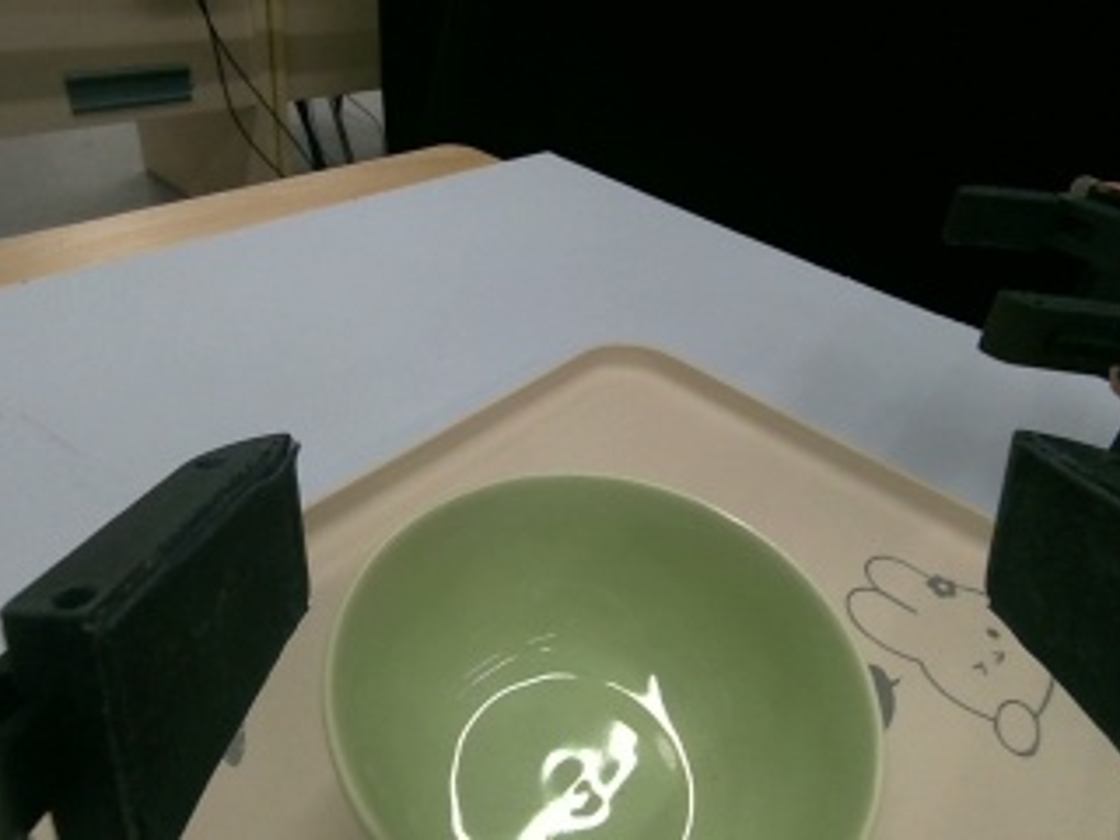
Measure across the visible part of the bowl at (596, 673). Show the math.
Actual size: about 12.1 cm
Opposite edges: (330, 658), (859, 658)
Size in the image = 859 - 330 = 529 px
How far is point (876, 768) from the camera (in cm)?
15.5
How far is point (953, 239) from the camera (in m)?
0.335
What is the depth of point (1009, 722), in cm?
24.1
